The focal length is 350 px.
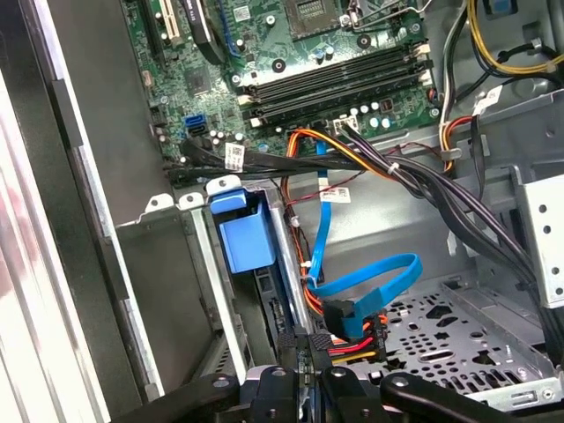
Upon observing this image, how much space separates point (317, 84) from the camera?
0.966 feet

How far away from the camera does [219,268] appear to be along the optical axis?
18.4 centimetres

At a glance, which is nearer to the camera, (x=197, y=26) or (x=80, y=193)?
(x=80, y=193)

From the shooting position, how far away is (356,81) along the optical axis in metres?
0.294

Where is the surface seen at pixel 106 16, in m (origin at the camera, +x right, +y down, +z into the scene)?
(-0.130, -0.149, 0.258)

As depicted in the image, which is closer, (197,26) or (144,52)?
(197,26)

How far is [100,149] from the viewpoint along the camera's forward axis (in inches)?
6.99

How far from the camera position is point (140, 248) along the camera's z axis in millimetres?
232

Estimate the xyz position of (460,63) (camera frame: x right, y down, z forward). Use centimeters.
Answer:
(15.6, -13.2, 29.9)

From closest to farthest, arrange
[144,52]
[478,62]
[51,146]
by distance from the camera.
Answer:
[51,146], [478,62], [144,52]

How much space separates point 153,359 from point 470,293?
259 millimetres

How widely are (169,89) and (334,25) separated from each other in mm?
153

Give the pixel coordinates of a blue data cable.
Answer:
(404, 280)

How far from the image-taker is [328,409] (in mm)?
103

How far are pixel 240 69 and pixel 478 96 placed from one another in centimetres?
20.8

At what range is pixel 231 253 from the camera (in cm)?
17.4

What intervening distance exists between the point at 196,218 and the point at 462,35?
10.84 inches

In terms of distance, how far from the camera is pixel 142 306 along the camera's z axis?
212 millimetres
